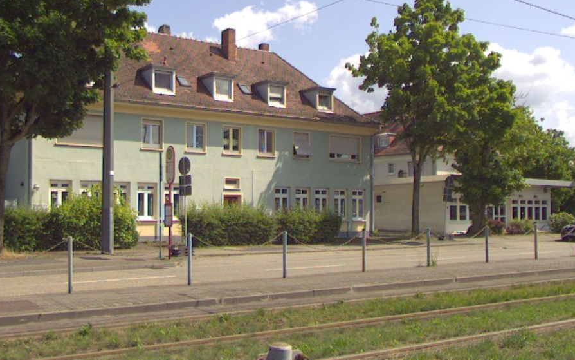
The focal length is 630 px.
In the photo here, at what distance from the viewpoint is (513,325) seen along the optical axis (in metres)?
8.53

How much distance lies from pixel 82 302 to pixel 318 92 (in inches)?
1194

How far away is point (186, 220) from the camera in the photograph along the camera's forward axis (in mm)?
26548

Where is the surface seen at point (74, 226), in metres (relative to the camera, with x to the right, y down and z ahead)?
(-8.01, 1.68, 22.98)

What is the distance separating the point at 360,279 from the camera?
494 inches

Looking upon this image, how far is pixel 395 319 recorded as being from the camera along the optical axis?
9.34 metres

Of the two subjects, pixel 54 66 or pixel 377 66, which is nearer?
pixel 54 66

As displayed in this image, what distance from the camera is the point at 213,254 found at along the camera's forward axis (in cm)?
2183

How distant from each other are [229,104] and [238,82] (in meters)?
3.52

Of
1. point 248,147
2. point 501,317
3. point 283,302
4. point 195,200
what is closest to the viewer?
point 501,317

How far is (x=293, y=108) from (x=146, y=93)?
352 inches

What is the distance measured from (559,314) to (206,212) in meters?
18.0

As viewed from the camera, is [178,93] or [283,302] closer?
[283,302]

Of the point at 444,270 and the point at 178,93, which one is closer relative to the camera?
the point at 444,270

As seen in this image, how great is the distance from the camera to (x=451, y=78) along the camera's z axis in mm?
32985

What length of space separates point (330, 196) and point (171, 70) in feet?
37.4

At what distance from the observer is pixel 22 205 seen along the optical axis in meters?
25.1

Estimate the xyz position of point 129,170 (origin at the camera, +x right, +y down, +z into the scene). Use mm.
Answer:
(-7241, -450, 28404)

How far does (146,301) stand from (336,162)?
91.3 feet

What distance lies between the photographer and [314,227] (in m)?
30.8

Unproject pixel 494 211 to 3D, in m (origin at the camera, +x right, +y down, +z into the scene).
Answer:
(14.90, 2.26, 49.71)

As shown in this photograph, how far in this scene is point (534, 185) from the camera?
173 ft

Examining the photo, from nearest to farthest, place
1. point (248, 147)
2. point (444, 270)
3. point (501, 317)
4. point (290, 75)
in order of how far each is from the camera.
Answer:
point (501, 317) → point (444, 270) → point (248, 147) → point (290, 75)
